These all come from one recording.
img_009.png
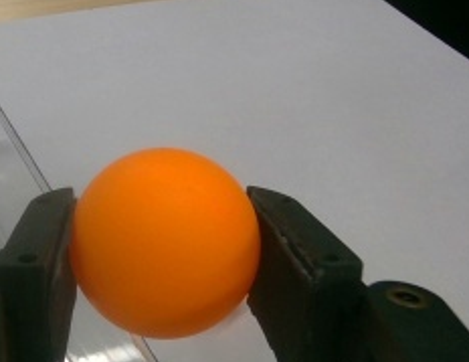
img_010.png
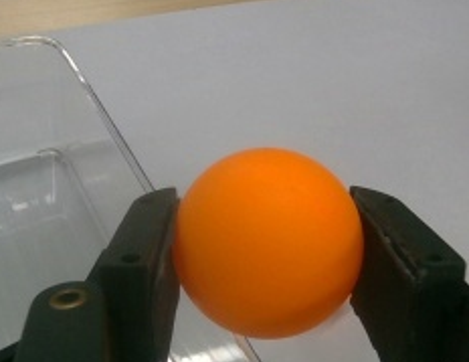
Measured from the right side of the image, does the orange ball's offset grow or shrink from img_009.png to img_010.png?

Shrink

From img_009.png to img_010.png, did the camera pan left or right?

Left

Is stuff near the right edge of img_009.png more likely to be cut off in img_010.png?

Yes

